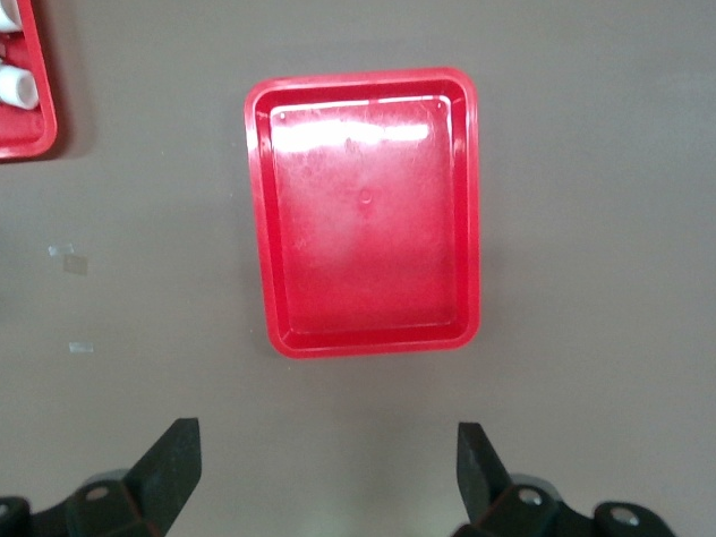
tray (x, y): (365, 224)
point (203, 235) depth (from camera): 549 millimetres
